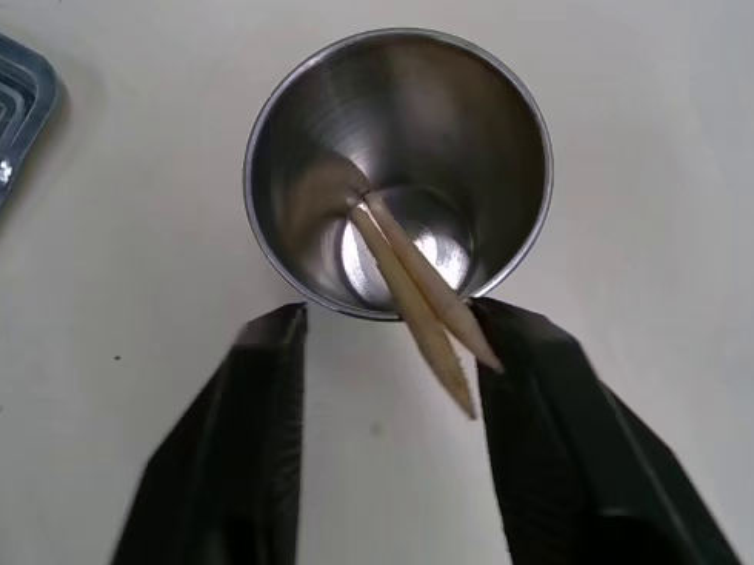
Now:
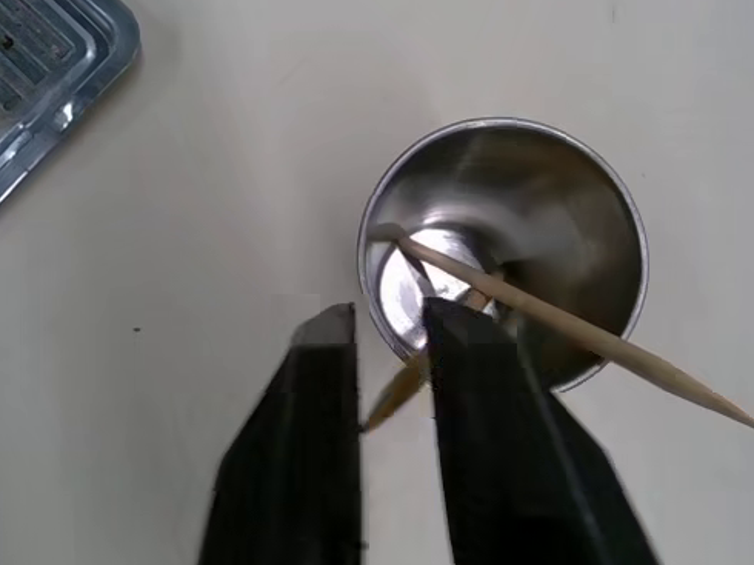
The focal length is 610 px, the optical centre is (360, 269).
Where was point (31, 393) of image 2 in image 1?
[30, 443]
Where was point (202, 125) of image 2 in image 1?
[138, 149]
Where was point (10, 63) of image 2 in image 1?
out of view
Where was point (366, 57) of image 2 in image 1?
[281, 43]
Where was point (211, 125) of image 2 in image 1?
[146, 146]
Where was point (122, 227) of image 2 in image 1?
[83, 264]
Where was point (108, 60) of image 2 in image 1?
[34, 109]
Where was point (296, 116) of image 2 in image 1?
[224, 116]
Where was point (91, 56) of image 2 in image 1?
[21, 110]
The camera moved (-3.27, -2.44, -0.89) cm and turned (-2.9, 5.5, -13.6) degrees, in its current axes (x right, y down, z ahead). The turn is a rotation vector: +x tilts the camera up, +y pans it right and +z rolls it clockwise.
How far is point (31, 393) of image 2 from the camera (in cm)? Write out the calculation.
Match in image 1: (30, 443)
Lens distortion: small
Corrected for the turn = (30, 443) rotated by (2.9, -5.5, 13.6) degrees = (-76, 327)
Disparity in x = -76 − 31 = -107 px
Pixels from centre = -76 − 360 = -436 px
Depth = (focal length × move right − pixels from centre × move ahead) / disparity = (610 × (-3.27) − (-436) × (-0.89)) / (-107) = (-1994.7 − 388.04) / (-107) = -2382.74 / (-107) = 22.3 cm
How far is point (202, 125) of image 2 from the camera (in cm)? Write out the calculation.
Match in image 1: (138, 149)
Lens distortion: small
Corrected for the turn = (138, 149) rotated by (2.9, -5.5, 13.6) degrees = (107, 53)
Disparity in x = 107 − 202 = -95 px
Pixels from centre = 107 − 360 = -253 px
Depth = (focal length × move right − pixels from centre × move ahead) / disparity = (610 × (-3.27) − (-253) × (-0.89)) / (-95) = (-1994.7 − 225.17) / (-95) = -2219.87 / (-95) = 23.4 cm
